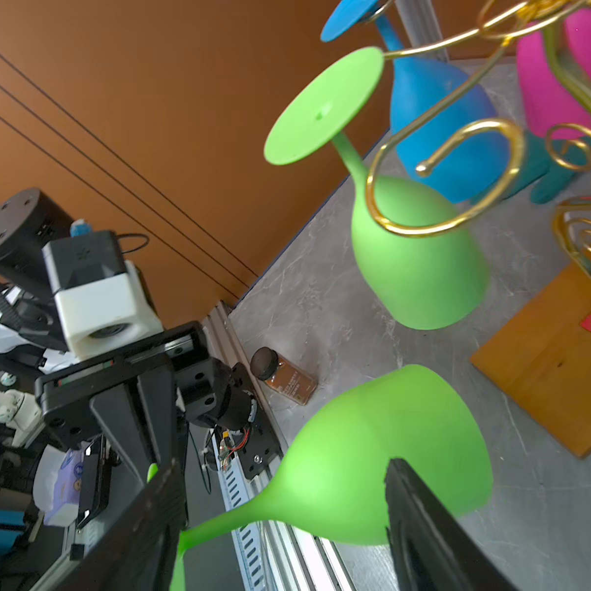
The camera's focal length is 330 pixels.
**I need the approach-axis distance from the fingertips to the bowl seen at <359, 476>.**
Around 4.4 centimeters forward.

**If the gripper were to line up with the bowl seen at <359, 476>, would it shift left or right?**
Right, as far as I can tell.

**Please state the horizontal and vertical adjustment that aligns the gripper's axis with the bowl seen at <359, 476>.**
It's 3.9 centimeters right and 6.4 centimeters down in the gripper's frame.

